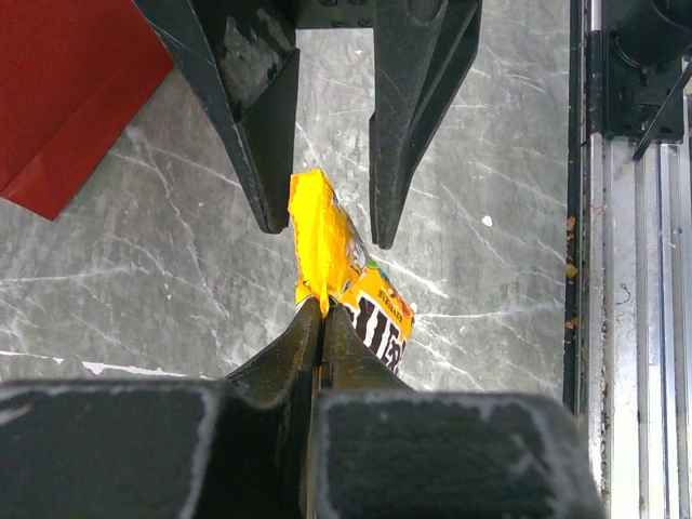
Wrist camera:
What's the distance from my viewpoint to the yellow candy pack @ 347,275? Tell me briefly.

145 millimetres.

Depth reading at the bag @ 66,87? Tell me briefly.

Approximately 332 millimetres.

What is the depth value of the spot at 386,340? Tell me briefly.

Around 175 millimetres.

